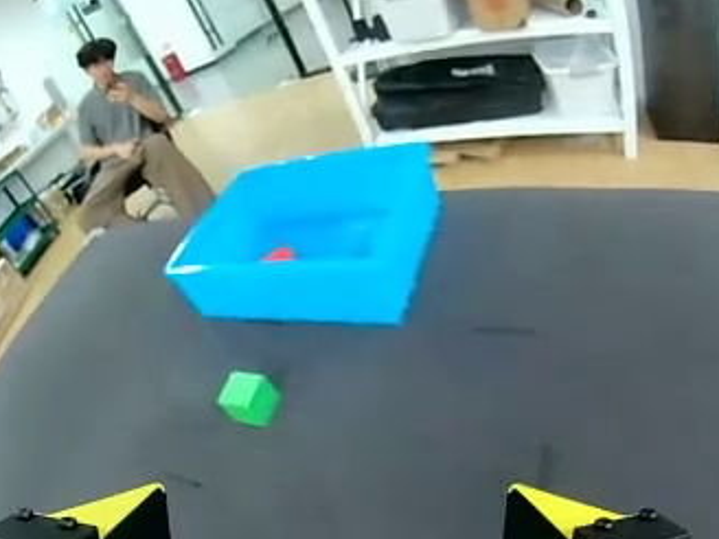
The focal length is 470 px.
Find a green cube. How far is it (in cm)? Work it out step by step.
Position in the image: (248, 397)
Opposite edges: (224, 385), (275, 411)
Size in pixels = √((275 - 224)² + (411 - 385)²) = 57 px
Physical size ≈ 4.4 cm
Depth = focal length · physical size / size in pixels = 470 · 4.4 / 57 = 36.3 cm
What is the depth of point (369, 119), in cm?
184.3
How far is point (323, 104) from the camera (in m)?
2.80
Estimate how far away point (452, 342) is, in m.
0.34
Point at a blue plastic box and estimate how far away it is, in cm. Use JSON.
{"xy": [356, 215], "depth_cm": 48.3}
